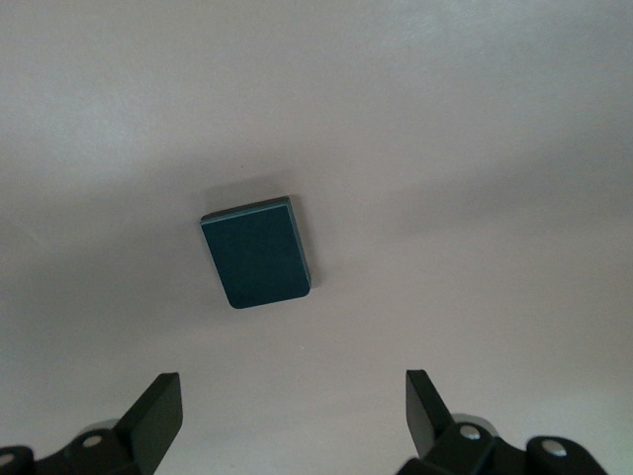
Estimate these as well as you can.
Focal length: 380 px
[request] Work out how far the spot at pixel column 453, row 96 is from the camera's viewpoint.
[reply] ~27.4 centimeters
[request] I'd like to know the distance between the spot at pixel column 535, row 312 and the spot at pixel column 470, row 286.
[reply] ~6.6 centimeters
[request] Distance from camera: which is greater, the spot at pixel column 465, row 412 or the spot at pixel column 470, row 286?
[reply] the spot at pixel column 465, row 412
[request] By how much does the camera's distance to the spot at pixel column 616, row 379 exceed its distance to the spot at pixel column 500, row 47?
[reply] ~9.8 centimeters
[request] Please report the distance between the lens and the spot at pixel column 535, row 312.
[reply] ~33.6 centimeters
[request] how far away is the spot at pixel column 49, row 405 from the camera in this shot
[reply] ~39.2 centimeters
